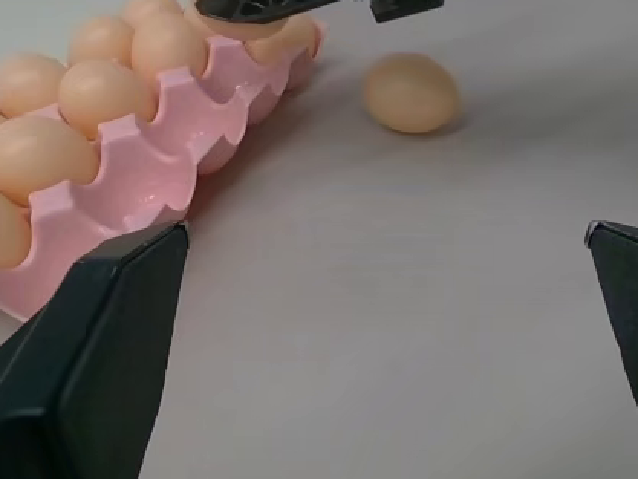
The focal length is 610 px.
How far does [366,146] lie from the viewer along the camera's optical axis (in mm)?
293

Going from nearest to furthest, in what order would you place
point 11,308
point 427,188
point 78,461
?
1. point 78,461
2. point 11,308
3. point 427,188

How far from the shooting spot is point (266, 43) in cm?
30.4

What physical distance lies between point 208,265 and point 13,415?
7.41 inches

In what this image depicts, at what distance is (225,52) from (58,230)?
0.117m

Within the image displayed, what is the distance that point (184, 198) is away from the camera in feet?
0.805

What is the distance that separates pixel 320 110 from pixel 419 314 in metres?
0.148

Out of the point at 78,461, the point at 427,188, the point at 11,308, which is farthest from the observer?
the point at 427,188

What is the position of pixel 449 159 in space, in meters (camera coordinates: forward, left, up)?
(0.277, -0.060, 0.037)

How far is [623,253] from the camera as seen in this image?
0.092m

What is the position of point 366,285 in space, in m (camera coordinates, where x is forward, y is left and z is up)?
(0.228, -0.018, -0.017)

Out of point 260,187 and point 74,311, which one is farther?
point 260,187

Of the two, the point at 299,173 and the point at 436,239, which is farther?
the point at 299,173

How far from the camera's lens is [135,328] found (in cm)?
7.8

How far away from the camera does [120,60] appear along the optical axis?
1.042 feet

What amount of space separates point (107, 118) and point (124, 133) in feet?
0.057

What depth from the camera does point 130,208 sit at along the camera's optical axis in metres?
0.254

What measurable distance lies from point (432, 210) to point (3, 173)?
0.175 m

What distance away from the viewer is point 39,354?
0.065 metres

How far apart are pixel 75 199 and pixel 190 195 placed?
1.75 inches

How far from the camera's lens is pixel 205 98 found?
0.934ft

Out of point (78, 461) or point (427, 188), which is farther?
point (427, 188)

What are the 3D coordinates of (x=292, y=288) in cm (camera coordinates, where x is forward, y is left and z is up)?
(23.2, 1.0, -1.9)
